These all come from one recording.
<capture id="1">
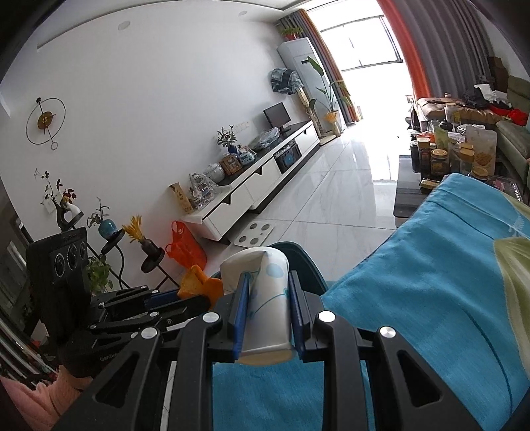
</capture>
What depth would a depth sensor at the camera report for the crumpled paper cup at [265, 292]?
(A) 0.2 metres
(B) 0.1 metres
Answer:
B
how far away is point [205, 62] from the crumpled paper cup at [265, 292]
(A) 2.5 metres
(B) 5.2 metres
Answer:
A
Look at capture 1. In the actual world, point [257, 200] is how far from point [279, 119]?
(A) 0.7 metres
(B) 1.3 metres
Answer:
B
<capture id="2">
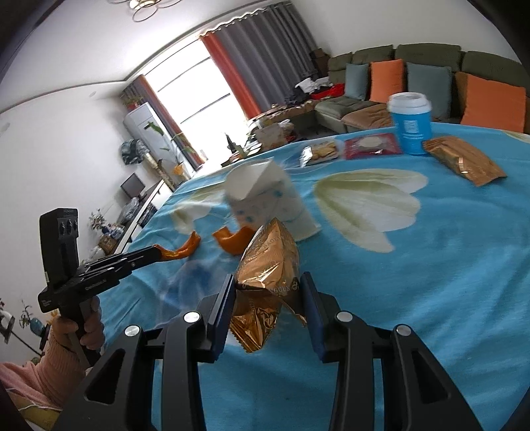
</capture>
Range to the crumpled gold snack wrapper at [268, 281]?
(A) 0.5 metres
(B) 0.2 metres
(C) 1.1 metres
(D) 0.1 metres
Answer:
D
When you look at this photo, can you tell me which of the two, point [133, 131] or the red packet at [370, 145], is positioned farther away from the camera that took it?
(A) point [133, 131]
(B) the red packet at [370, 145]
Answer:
A
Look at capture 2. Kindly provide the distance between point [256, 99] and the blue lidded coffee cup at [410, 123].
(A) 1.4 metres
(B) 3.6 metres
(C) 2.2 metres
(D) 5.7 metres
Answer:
B
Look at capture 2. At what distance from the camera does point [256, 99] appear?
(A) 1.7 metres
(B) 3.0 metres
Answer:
B
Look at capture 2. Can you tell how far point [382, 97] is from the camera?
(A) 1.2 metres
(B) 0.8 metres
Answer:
A
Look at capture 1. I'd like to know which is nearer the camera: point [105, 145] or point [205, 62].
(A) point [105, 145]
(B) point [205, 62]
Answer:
A
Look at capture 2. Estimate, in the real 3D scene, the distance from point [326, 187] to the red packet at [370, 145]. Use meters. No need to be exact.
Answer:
0.1 metres.
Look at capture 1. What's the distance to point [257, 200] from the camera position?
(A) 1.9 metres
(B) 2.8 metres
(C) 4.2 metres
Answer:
A
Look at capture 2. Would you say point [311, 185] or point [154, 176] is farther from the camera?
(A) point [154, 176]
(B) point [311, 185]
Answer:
A
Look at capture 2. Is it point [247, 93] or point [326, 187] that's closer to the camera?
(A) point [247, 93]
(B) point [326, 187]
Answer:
B
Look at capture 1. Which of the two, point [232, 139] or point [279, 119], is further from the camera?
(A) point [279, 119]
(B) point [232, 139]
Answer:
A
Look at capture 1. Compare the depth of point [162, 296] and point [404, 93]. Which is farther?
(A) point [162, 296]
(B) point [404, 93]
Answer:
B
